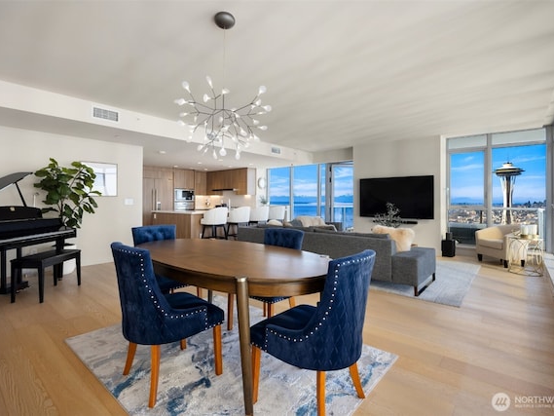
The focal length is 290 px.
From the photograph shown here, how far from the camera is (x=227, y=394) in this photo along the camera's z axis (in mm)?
1752

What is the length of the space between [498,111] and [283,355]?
17.6ft

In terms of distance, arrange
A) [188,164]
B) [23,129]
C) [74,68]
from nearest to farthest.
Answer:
1. [74,68]
2. [23,129]
3. [188,164]

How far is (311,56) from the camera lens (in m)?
2.91

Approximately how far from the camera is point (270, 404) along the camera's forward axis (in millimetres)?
1668

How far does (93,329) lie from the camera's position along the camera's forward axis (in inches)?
101

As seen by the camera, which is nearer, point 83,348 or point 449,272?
point 83,348

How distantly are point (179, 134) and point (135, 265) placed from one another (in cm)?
417

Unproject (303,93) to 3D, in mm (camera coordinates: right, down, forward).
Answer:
(356, -1578, 3927)

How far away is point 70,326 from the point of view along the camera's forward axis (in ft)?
8.64

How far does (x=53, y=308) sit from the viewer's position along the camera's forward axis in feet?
10.1

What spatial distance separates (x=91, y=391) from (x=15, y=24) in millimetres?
2963

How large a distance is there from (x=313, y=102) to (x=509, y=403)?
12.7 ft

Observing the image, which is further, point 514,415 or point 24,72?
point 24,72

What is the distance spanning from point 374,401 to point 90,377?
72.7 inches

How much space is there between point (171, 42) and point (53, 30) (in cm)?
100

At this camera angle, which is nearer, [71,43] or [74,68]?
[71,43]

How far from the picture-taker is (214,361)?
6.75ft

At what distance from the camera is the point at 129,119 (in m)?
4.52

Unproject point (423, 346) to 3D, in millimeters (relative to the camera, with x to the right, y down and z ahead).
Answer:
(1194, 1134, 2371)

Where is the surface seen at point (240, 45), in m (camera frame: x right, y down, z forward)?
(-0.35, -1.54, 2.70)

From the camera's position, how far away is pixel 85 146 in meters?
4.95

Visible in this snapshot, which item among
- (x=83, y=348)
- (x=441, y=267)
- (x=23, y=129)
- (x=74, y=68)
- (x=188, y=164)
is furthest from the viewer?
(x=188, y=164)
